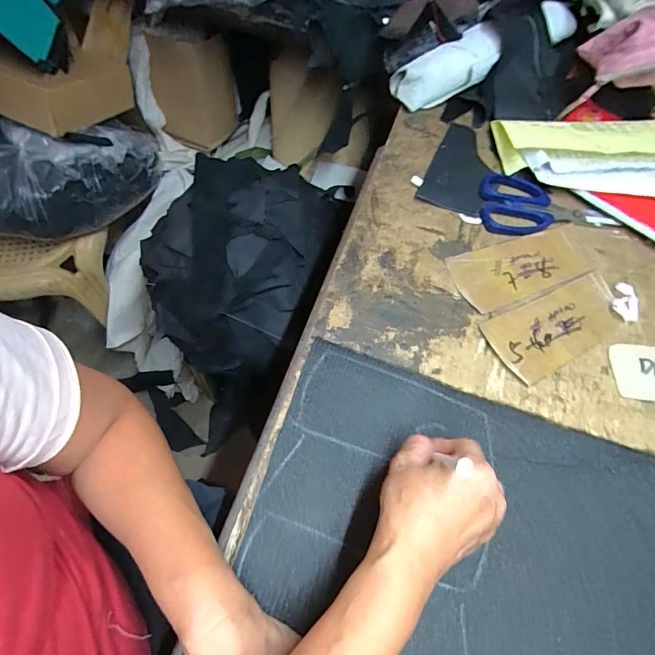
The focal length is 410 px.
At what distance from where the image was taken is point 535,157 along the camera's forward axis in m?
0.506

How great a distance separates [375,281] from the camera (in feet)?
1.443

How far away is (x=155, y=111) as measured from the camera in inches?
36.05

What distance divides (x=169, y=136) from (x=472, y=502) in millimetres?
1003

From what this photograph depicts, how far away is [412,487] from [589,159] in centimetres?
46.1

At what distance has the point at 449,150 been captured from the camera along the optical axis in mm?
544

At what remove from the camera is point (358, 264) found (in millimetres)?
448

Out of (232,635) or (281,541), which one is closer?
(232,635)

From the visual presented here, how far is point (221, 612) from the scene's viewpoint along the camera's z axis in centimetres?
24.4

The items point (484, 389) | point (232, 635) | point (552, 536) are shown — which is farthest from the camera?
point (484, 389)

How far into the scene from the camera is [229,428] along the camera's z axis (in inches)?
42.17

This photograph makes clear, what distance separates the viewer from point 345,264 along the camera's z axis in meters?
0.447

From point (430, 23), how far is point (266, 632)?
664mm

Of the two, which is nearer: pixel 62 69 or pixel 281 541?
pixel 281 541

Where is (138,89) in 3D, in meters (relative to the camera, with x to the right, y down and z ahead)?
(-0.406, -0.501, 0.881)

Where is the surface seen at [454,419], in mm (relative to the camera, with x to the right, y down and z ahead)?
(110, 83, 372)

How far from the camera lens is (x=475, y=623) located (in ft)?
0.985

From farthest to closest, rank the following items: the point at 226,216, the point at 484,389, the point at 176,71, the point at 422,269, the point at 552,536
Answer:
1. the point at 176,71
2. the point at 226,216
3. the point at 422,269
4. the point at 484,389
5. the point at 552,536

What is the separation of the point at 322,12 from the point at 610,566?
772 mm

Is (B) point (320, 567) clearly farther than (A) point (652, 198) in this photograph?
No

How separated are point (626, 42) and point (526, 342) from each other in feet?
1.133

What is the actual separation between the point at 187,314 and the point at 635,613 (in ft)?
2.063

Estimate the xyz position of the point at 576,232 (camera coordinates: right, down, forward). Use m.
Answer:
(0.276, -0.104, 0.496)
